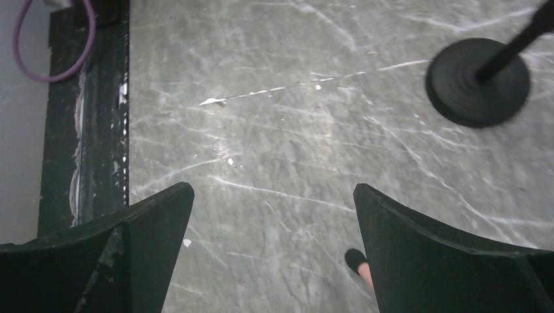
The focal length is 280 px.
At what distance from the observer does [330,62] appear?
363 millimetres

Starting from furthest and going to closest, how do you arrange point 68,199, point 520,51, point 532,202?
point 68,199 > point 532,202 > point 520,51

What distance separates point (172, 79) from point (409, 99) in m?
0.31

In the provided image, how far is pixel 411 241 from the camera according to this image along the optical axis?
85mm

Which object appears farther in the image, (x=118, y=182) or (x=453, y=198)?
(x=118, y=182)

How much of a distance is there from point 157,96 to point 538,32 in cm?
41.1

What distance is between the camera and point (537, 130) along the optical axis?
0.31m

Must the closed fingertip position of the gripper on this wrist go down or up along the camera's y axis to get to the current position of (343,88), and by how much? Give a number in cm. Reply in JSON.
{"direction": "up", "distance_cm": 10.2}

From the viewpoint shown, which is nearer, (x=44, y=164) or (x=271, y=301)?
(x=271, y=301)

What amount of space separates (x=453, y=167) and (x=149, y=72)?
0.41m

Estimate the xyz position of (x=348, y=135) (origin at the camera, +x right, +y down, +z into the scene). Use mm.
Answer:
(79, -24, 336)

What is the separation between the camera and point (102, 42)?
1.363 ft

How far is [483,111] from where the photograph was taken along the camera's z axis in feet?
1.01

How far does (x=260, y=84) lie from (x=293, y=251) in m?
0.21

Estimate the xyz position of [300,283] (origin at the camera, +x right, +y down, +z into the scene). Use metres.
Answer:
(0.020, 0.137, 0.301)

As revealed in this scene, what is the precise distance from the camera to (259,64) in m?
0.38

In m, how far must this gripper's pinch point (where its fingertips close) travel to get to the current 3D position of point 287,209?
0.18

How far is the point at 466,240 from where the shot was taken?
0.07 metres

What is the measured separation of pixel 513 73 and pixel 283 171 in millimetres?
281

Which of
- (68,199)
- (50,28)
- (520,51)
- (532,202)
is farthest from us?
(50,28)

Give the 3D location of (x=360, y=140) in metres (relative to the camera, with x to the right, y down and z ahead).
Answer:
(0.092, -0.017, 0.332)

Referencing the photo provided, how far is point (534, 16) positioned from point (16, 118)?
611 mm

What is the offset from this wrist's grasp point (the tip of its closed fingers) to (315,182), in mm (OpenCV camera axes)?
(44, 12, 177)

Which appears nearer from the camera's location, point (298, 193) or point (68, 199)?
point (298, 193)

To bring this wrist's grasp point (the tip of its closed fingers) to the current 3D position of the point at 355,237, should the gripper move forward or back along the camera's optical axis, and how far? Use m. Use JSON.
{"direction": "forward", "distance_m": 0.157}

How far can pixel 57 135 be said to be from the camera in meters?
0.38

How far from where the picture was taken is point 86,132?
0.38m
